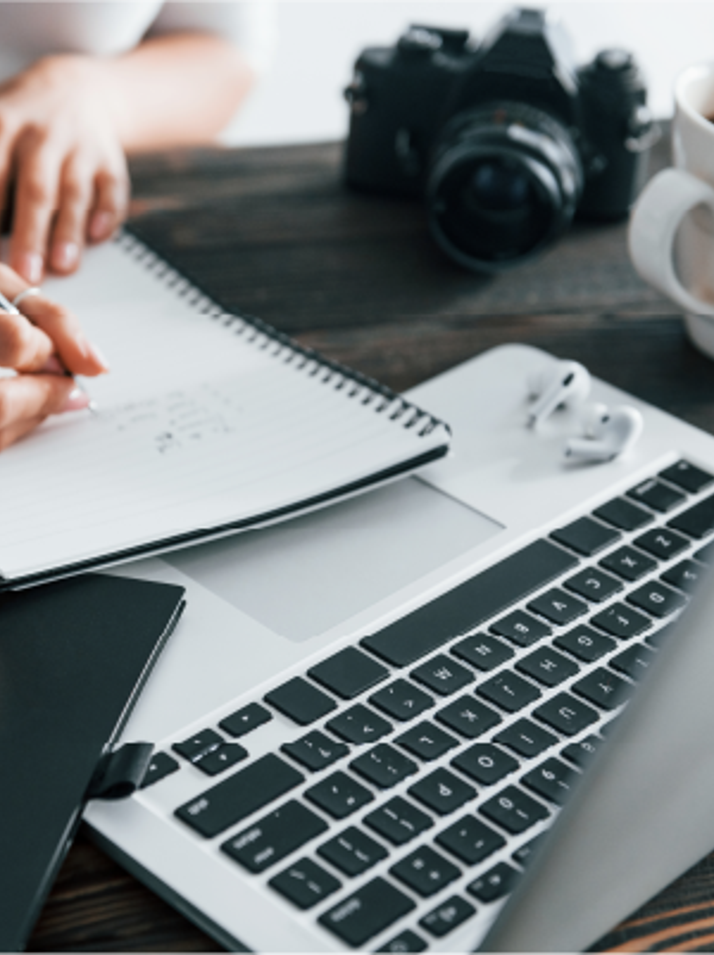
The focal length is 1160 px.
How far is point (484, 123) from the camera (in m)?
0.772
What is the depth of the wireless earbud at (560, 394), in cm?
63.6
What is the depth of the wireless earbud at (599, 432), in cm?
60.4
